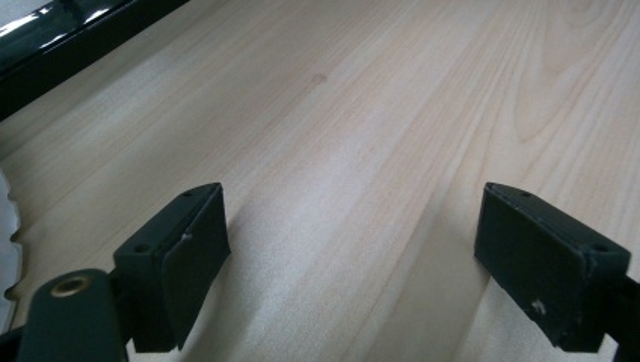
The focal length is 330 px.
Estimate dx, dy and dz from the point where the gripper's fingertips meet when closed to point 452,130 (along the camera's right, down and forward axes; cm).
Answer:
(4.1, -2.7, 1.2)

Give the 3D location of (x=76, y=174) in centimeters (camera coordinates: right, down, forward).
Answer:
(-8.7, -0.3, 11.5)

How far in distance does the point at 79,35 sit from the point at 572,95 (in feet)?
0.673

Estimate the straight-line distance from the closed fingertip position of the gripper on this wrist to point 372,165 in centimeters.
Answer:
1.7

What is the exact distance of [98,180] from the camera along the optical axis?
114 mm

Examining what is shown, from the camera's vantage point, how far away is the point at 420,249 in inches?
4.07

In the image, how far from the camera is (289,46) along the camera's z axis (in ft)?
0.485

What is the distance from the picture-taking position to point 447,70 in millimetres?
141

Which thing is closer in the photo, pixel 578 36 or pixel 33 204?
pixel 33 204

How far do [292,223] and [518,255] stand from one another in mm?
64

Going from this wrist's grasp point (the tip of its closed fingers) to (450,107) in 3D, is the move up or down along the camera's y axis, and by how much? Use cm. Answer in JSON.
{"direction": "up", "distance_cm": 3.7}

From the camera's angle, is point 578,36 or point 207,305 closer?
point 207,305

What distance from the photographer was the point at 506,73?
141 mm

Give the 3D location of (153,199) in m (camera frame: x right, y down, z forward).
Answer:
(-0.057, 0.006, 0.111)

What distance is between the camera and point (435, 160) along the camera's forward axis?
0.119 metres

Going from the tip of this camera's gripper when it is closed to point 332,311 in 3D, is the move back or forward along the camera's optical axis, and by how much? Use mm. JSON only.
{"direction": "back", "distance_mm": 19}

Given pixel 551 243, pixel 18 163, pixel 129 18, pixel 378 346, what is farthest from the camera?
pixel 129 18

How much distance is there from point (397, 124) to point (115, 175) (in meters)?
0.105

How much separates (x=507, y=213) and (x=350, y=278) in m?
0.047

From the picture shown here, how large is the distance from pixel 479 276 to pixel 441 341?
0.076ft

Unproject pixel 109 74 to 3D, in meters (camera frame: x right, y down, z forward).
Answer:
(-0.090, -0.045, 0.138)

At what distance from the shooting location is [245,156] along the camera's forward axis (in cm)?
11.9

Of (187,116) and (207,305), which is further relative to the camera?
(187,116)

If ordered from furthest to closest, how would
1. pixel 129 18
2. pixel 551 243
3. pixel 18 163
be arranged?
1. pixel 129 18
2. pixel 18 163
3. pixel 551 243

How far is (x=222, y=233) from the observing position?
0.089m

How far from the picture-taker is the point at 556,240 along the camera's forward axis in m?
0.063
